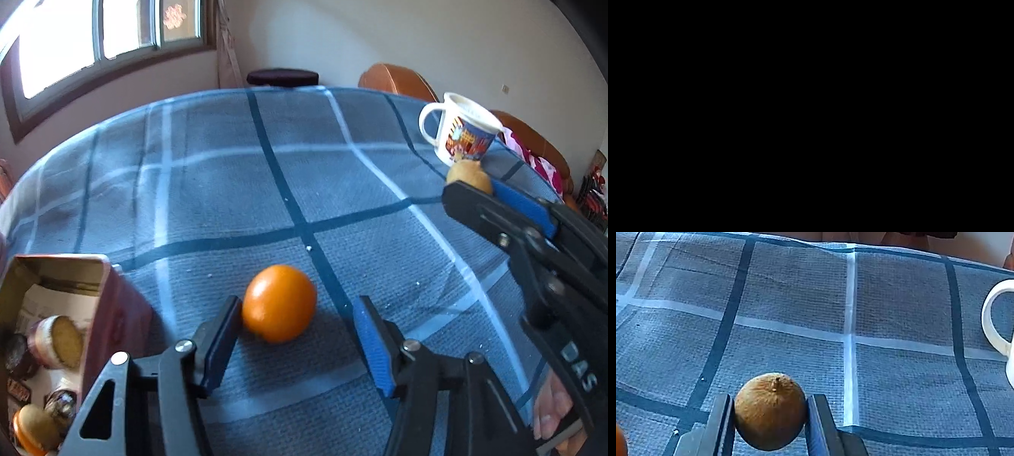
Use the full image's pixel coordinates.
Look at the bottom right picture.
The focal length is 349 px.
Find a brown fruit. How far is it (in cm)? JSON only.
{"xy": [770, 418], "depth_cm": 10.5}
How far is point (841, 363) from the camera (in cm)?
26.3
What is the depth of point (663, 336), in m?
0.279
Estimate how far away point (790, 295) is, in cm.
31.3
